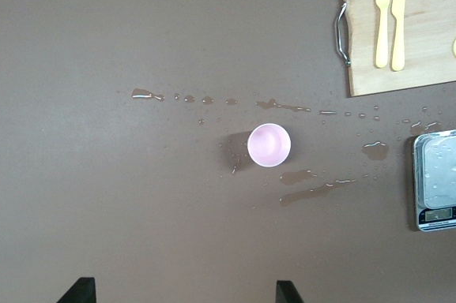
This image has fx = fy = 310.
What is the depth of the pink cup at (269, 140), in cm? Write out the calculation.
Real size ≈ 8.7 cm
Opposite edges: (269, 123), (269, 166)
Apparent size = 166 − 123 = 43 px
Distance = focal length × real size / apparent size = 310 × 8.7 / 43 = 62.7 cm
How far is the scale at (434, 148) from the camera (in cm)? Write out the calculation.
Real size ≈ 20.2 cm
Opposite edges: (434, 132), (434, 230)
Apparent size = 230 − 132 = 98 px
Distance = focal length × real size / apparent size = 310 × 20.2 / 98 = 63.9 cm
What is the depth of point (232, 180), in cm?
63.8
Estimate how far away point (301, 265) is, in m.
0.669
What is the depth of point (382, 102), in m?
0.612
